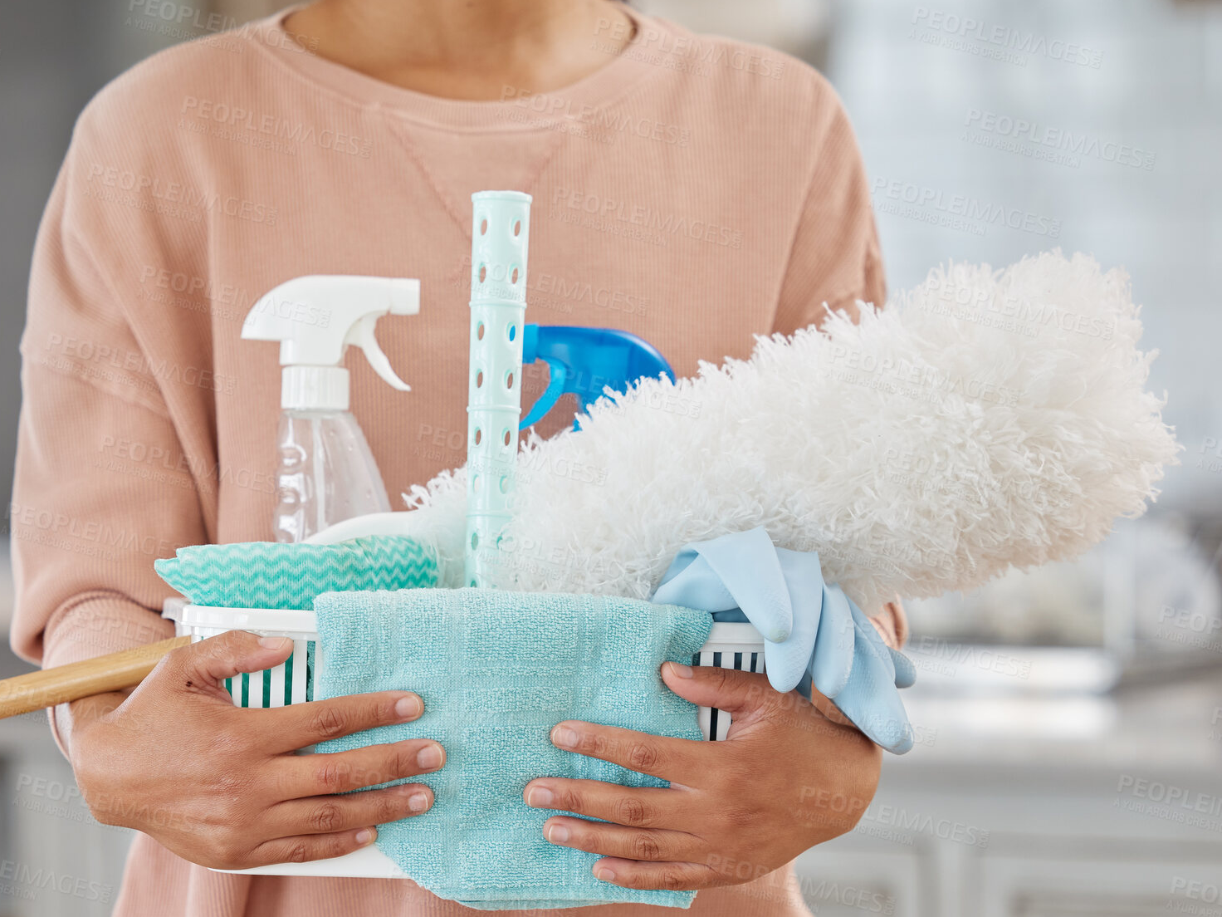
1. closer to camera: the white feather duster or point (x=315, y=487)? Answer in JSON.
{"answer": "white feather duster"}
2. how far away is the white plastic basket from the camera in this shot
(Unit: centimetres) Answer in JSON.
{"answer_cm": 85.2}
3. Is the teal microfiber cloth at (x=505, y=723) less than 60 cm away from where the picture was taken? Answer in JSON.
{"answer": false}
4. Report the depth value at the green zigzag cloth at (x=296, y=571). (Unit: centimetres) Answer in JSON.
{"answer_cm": 84.2}
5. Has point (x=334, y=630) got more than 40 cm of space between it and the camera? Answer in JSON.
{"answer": true}
